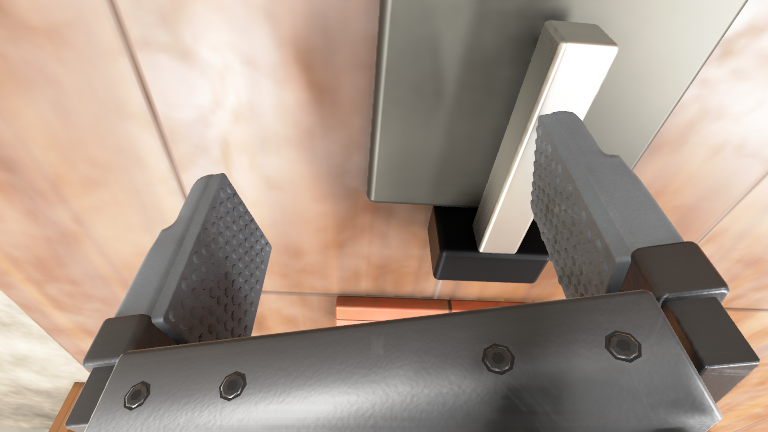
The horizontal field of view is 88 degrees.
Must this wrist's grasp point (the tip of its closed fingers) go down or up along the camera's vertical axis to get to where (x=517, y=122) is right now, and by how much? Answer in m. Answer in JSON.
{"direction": "up", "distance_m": 0.025}

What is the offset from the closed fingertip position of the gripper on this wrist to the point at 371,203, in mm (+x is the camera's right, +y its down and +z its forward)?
(-7, 2, 70)

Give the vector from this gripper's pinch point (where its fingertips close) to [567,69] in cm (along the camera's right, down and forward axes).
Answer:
(5.4, -3.5, -1.4)

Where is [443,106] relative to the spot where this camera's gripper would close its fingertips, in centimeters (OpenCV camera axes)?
(2.3, -3.4, 2.2)

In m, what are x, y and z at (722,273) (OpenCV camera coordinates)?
(0.212, 0.036, 0.248)

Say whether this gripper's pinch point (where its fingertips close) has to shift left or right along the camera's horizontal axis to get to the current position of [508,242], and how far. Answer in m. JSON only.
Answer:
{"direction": "right", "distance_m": 0.054}

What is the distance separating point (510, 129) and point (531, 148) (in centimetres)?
1.3

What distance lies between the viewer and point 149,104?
160 millimetres

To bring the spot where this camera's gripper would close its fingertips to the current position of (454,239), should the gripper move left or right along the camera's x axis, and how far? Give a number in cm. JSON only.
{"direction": "right", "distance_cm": 3.2}

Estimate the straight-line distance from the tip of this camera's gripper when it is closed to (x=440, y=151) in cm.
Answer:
4.8

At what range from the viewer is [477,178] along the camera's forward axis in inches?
7.06

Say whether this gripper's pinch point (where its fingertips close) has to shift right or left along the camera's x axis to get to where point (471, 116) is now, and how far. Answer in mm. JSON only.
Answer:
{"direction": "right", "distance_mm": 34}

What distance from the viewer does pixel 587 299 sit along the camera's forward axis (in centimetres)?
6.4

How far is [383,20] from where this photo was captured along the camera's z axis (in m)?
0.13

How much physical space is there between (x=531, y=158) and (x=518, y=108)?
0.02 m

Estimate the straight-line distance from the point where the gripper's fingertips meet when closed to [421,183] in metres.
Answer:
0.05

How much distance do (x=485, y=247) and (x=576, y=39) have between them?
9.0 cm

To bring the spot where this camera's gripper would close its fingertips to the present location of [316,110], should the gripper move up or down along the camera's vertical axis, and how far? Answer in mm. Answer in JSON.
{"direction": "up", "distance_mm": 35}

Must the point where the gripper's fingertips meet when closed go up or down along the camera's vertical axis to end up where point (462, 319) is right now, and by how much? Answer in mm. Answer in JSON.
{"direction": "down", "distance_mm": 26}

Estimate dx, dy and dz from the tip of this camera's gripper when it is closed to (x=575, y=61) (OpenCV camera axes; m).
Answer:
(0.055, -0.036, -0.016)
